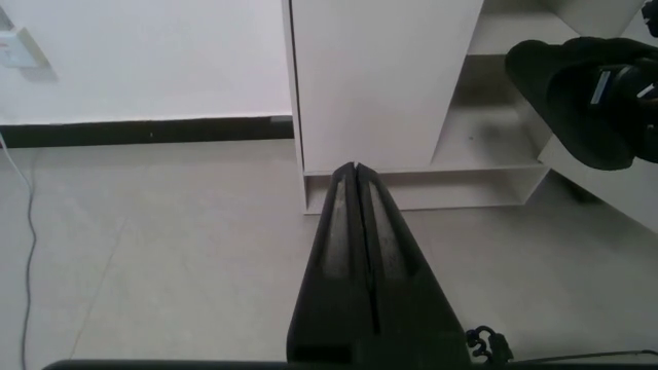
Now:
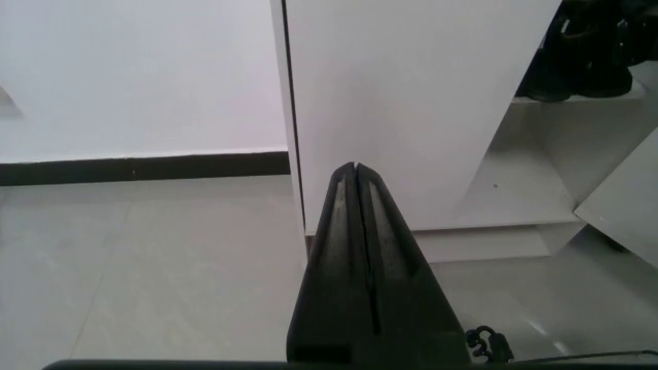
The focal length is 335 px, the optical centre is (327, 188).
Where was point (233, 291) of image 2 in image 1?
[242, 231]
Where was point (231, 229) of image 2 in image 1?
[239, 183]
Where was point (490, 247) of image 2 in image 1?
[467, 197]
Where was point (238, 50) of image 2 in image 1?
[247, 20]
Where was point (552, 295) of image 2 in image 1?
[520, 236]
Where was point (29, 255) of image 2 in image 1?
[60, 203]
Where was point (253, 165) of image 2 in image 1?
[258, 129]
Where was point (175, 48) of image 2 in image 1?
[193, 18]
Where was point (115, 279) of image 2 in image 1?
[137, 222]
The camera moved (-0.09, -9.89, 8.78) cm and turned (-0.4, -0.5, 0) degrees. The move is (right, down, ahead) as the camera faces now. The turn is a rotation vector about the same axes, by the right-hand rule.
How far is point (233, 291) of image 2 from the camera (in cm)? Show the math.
Match in image 1: (242, 231)
Lens distortion: small
Without the rotation = (242, 231) rotated by (0.4, 0.5, 0) degrees = (245, 229)
Shift in y = 229 - 291 = -62 px
Pixels from centre = 229 - 188 = 41 px
Depth = (focal length · move down - pixels from centre · move ahead) / shift = (335 · (-9.89) - 41 · 8.78) / (-62) = (-3313.15 - 359.98) / (-62) = -3673.13 / (-62) = 59.2 cm
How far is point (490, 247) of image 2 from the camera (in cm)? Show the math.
Match in image 1: (467, 197)
Lens distortion: small
Without the rotation = (467, 197) rotated by (0.4, 0.5, 0) degrees = (470, 195)
Shift in y = 195 - 247 = -52 px
Pixels from centre = 195 - 188 = 7 px
Depth = (focal length · move down - pixels from centre · move ahead) / shift = (335 · (-9.89) - 7 · 8.78) / (-52) = (-3313.15 - 61.46) / (-52) = -3374.61 / (-52) = 64.9 cm
